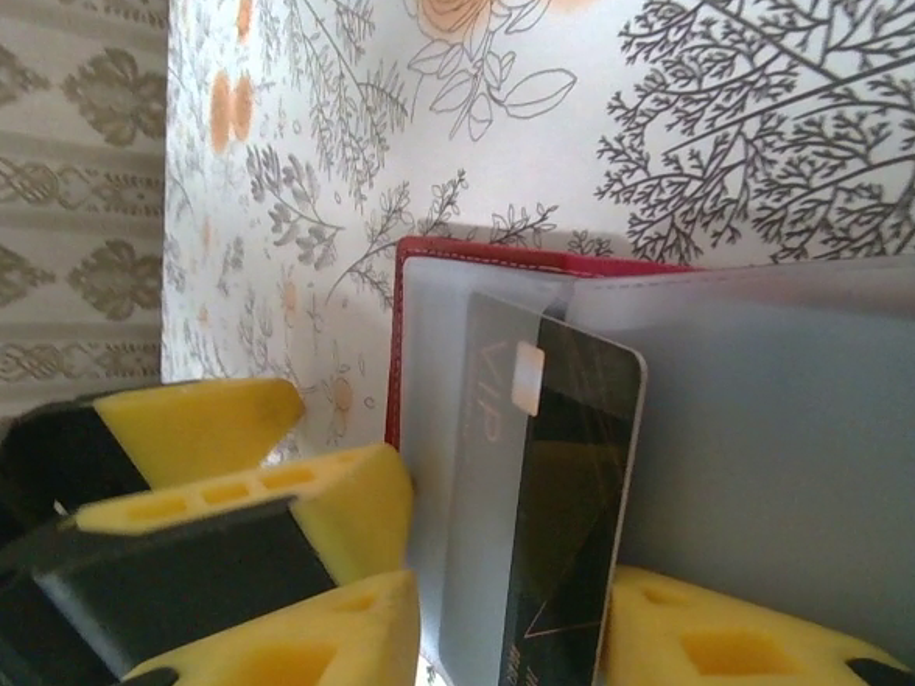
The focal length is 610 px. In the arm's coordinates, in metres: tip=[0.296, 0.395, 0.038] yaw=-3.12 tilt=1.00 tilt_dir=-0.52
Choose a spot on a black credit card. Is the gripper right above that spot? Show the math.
Black credit card: at (576, 385)
Where the gripper would land: (546, 585)
Offset right in the image ≈ 0.009 m
Offset up in the image ≈ 0.033 m
Image right, in the arm's axes = (cos(yaw), sin(yaw)) = (cos(-3.12), sin(-3.12)) = (-1.000, -0.022)
Image up, in the arm's axes = (-sin(yaw), cos(yaw)) = (0.022, -1.000)
Move = offset right × image right + offset up × image up = 0.009 × (-1.000, -0.022) + 0.033 × (0.022, -1.000) = (-0.008, -0.033) m
Target = tip + move = (0.296, 0.395) + (-0.008, -0.033) = (0.288, 0.362) m
Length of the move = √((-0.008)² + (-0.033)²) = 0.034 m
Lined up (within 0.02 m)? 0.034 ≥ 0.02, so no
